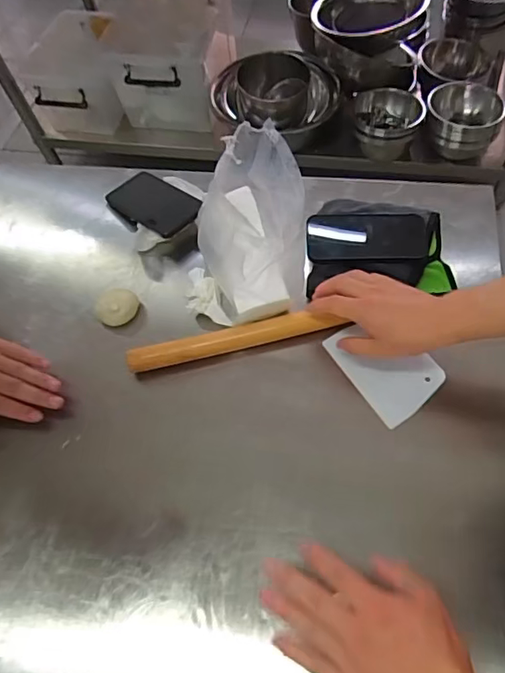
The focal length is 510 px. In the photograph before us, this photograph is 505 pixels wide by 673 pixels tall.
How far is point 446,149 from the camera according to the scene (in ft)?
4.815

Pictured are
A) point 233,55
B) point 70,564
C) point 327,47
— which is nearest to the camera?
point 70,564

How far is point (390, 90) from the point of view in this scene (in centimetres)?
147.1

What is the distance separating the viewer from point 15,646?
19.35 inches

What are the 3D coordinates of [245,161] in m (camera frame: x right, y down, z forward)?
(-0.008, -0.237, 0.672)

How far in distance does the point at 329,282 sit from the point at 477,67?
148.6 cm

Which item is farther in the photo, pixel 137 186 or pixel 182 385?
pixel 137 186

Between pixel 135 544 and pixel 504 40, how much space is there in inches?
77.33

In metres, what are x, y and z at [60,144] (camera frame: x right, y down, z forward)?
(-0.642, -0.651, 1.744)

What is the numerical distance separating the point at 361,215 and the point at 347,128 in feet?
3.139

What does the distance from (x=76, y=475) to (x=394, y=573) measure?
341 mm

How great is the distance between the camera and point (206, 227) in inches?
24.34

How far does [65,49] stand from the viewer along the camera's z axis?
161.3 cm

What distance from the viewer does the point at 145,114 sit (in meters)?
1.667

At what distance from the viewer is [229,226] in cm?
56.1

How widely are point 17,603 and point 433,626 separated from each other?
0.380 metres

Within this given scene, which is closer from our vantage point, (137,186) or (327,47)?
(137,186)

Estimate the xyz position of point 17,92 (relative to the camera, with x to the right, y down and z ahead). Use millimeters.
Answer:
(-751, -788, 1665)

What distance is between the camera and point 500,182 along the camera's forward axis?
1.506 metres

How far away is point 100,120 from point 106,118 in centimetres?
2.2

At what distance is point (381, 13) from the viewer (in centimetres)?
147.7

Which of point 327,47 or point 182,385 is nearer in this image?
point 182,385

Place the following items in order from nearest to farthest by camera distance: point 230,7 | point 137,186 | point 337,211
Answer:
point 337,211
point 137,186
point 230,7
